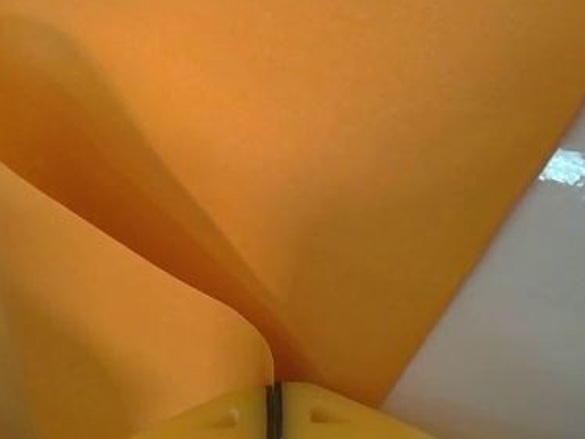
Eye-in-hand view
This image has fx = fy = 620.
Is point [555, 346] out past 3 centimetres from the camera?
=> yes
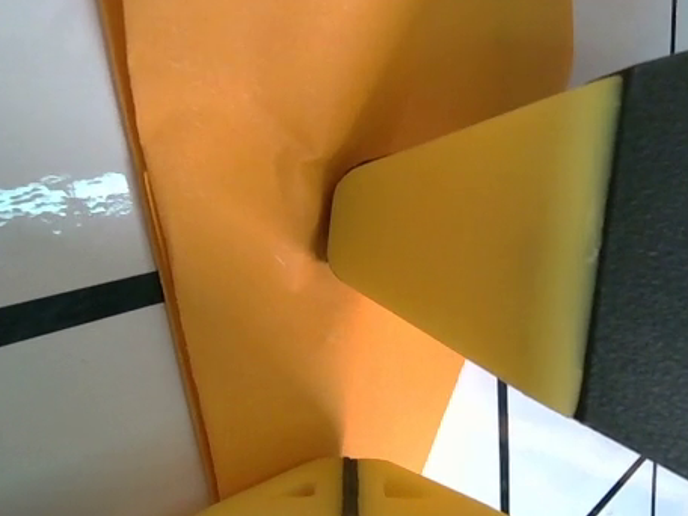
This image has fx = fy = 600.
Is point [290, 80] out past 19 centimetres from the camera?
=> no
